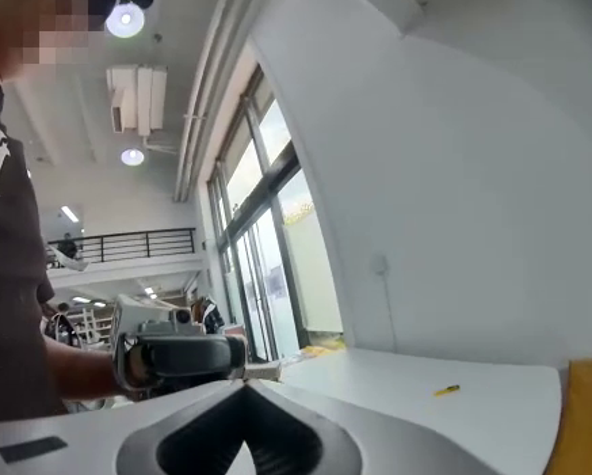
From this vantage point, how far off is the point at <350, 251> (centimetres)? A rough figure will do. Its depth is about 136 cm.
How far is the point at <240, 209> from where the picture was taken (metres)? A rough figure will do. Roughly 3.26 m.
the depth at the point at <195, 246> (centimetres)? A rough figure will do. Depth: 535 cm.
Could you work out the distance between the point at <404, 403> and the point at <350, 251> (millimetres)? Around 941 mm, point to point.
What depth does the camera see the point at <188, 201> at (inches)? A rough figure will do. 229 in or so.
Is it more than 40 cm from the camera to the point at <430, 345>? Yes
